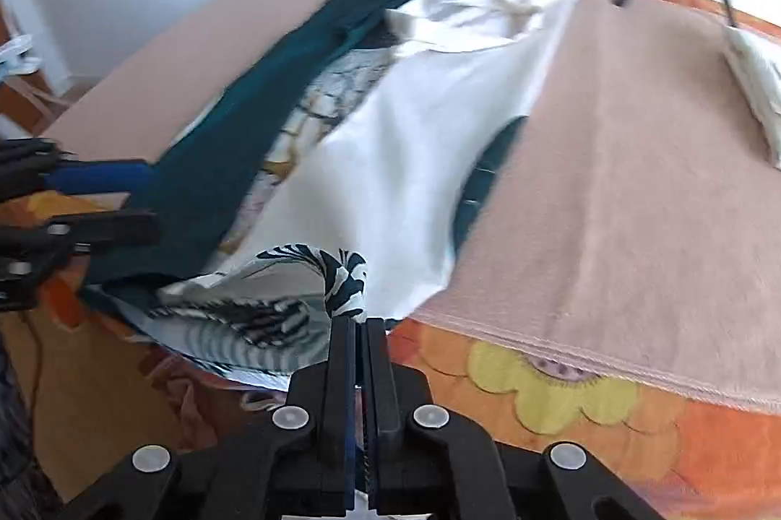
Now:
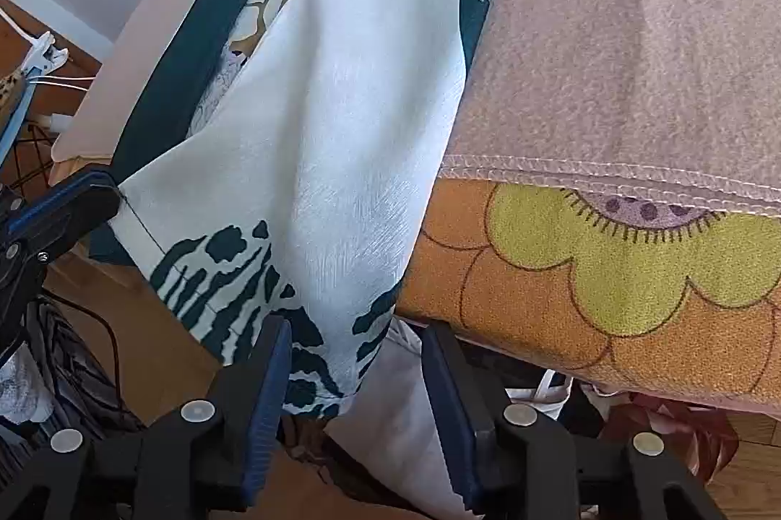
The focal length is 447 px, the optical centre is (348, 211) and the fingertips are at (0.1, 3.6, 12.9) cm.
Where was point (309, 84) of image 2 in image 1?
[335, 231]
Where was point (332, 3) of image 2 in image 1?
[359, 166]
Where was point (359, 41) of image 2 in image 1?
[378, 209]
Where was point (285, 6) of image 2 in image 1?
[317, 149]
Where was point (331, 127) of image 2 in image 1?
[349, 271]
